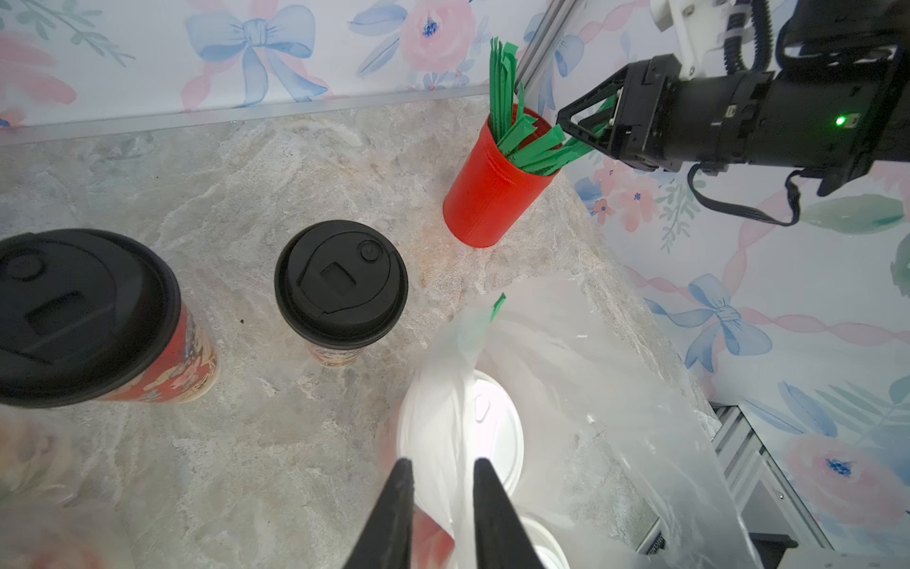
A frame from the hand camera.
forward gap from the jaw tips along the approach axis to the black-lidded cup located at x=339, y=269: 13.2 cm
the black-lidded cup located at x=339, y=269 L/R of the gripper: left
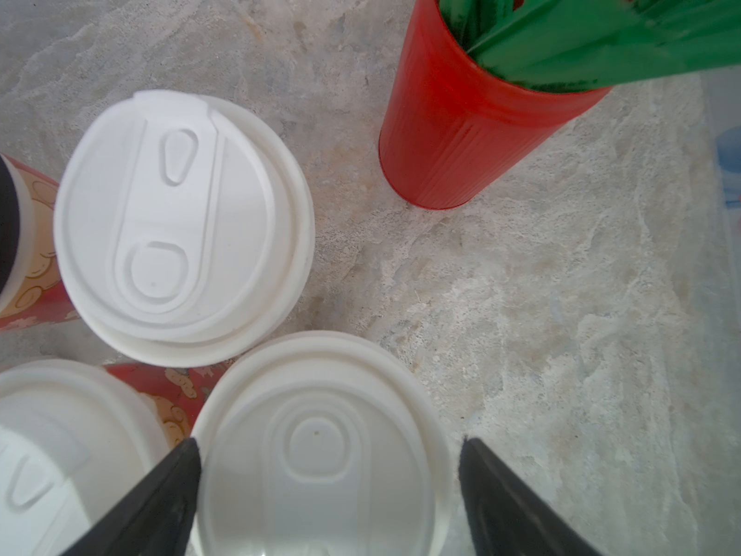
forward gap from the jaw tips along the approach axis to the white-lidded cup located at x=185, y=209: 3.5 cm
the white-lidded cup located at x=185, y=209 L/R of the gripper: left
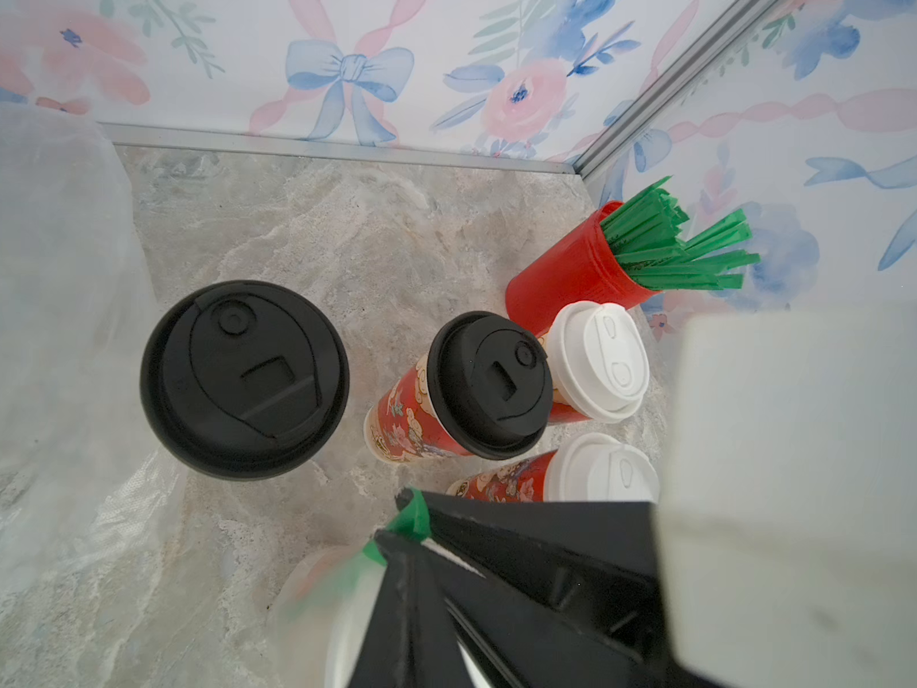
forward gap from the jaw tips along the approach axis to the white lid located at x=598, y=359: 17.9 cm
the white lid located at x=598, y=359 L/R of the gripper: right
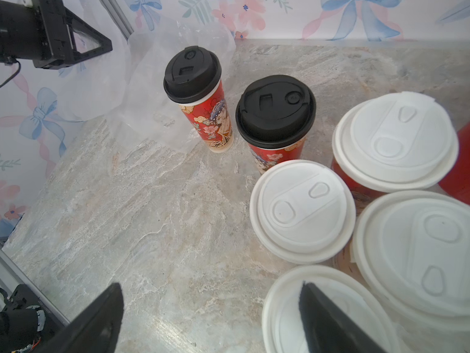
forward gap from the jaw tips along the approach axis to the white lid located at x=301, y=204: 8.8 cm
the white lid located at x=301, y=204 L/R of the gripper: right
